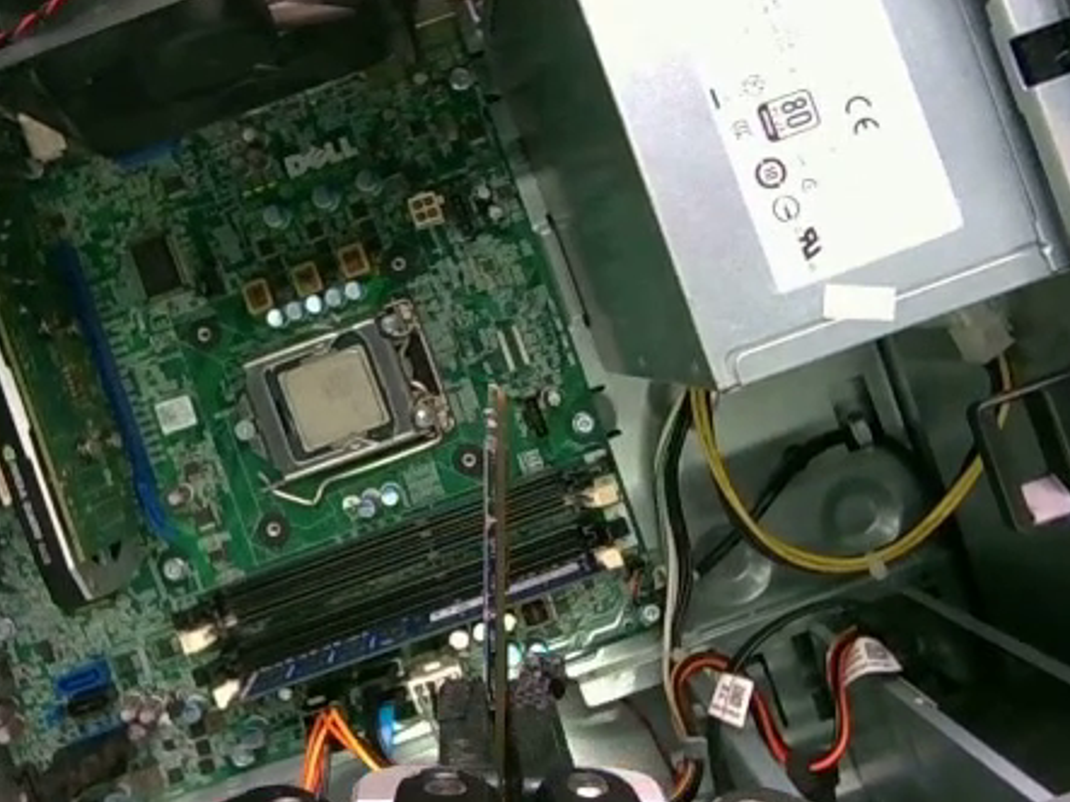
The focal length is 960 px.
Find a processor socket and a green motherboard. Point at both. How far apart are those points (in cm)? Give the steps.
Processor socket: pixel (339, 399), depth ≈ 34.0 cm
Green motherboard: pixel (194, 375), depth ≈ 34.7 cm
Gap in the image plane ≈ 5.4 cm
Depth gap = 34.7 - 34.0 = 0.7 cm
Distance = √(gap in the image plane² + depth gap²) = √(5.4² + 0.7²) = 5.4 cm
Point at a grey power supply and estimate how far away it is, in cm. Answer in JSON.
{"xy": [754, 73], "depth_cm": 20.4}
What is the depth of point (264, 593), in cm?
34.1
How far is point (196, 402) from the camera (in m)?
0.347
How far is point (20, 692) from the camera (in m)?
0.344
